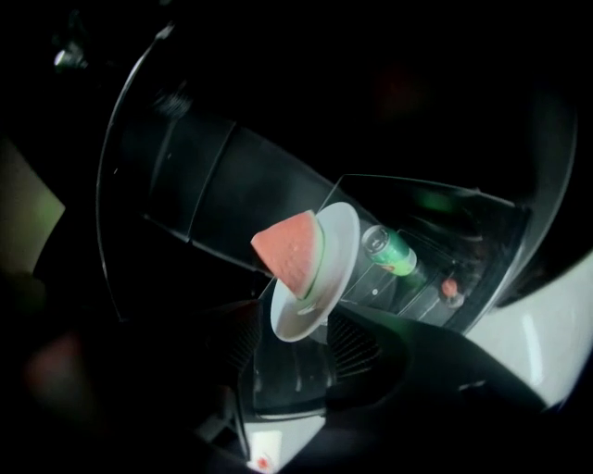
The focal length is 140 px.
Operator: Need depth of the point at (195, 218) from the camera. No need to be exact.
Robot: Looks like 0.26 meters.
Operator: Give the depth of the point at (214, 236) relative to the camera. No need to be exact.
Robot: About 0.28 meters from the camera.
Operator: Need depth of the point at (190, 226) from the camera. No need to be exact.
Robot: Depth: 0.26 meters.
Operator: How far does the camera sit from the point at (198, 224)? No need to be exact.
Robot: It's 0.26 meters away.
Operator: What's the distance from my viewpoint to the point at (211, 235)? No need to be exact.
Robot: I'd estimate 0.28 meters.
